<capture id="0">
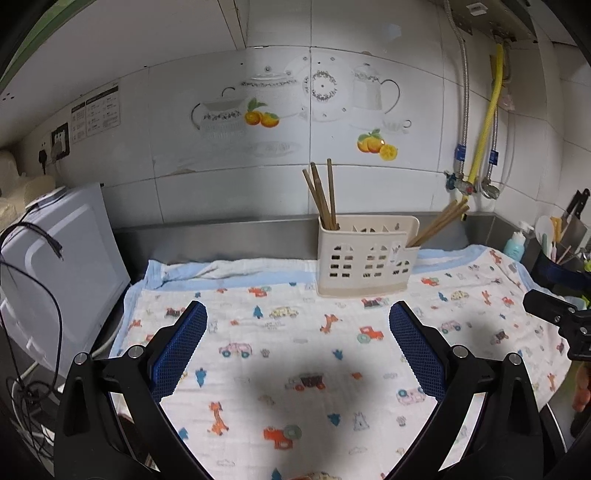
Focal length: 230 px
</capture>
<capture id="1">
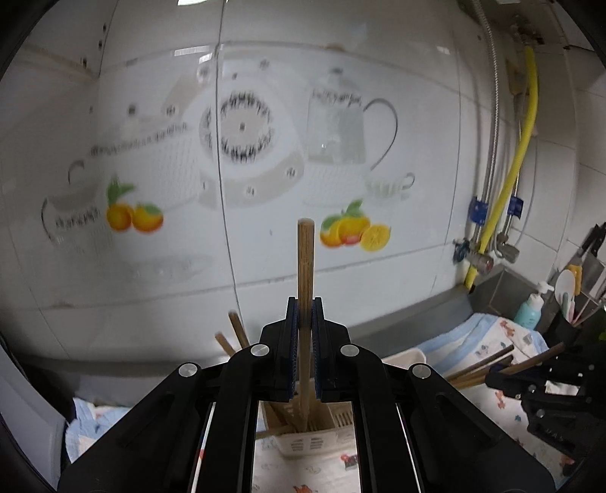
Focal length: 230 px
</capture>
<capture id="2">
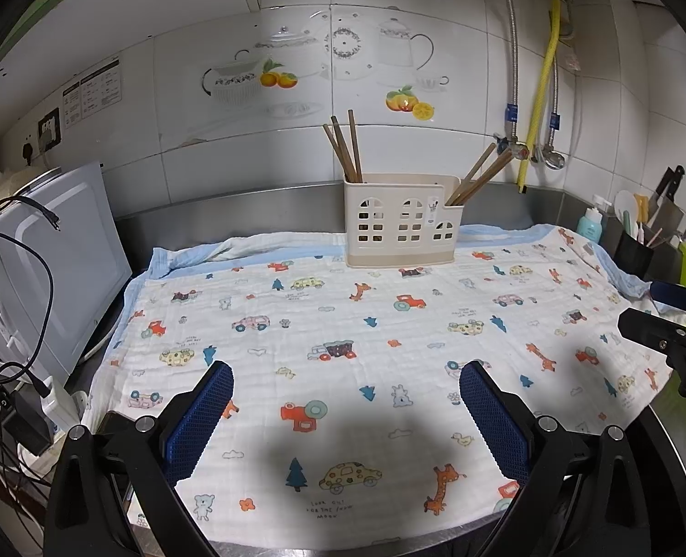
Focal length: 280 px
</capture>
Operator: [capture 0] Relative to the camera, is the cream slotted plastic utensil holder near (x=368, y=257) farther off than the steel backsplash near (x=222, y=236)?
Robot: no
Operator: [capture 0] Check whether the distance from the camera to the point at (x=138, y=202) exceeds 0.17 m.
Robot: yes
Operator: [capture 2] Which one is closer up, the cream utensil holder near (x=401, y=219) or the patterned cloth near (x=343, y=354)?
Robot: the patterned cloth
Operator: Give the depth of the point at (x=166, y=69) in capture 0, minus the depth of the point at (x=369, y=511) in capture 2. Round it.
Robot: 0.13 m
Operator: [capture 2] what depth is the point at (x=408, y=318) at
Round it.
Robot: 0.36 m
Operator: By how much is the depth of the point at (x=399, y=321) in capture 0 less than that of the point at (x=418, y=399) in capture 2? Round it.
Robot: 0.16 m
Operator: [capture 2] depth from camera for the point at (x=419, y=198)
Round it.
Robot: 0.40 m
